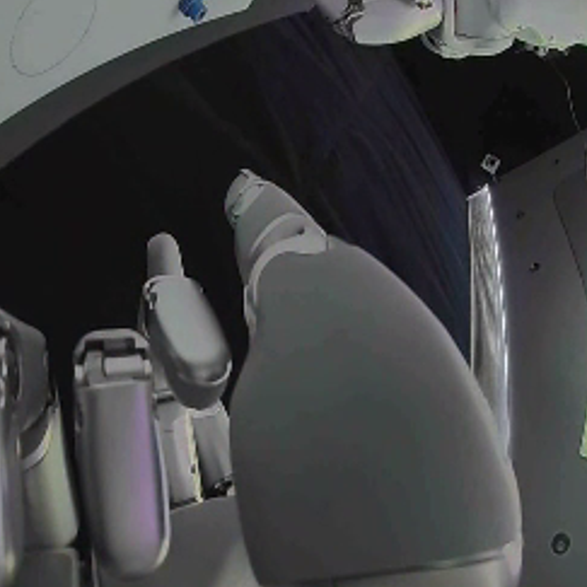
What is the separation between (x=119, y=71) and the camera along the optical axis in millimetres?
283

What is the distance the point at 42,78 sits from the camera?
16.4 centimetres

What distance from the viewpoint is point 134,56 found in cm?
29.7

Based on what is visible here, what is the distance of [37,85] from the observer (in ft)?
0.539

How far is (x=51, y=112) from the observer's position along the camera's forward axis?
225mm

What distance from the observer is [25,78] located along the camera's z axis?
0.149m

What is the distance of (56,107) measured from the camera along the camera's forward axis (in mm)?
228

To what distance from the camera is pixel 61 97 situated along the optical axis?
231mm
